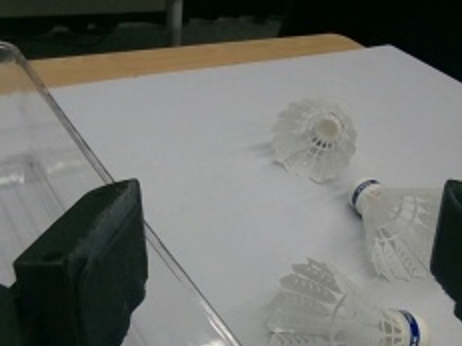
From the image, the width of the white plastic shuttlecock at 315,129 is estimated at 6.3 centimeters.
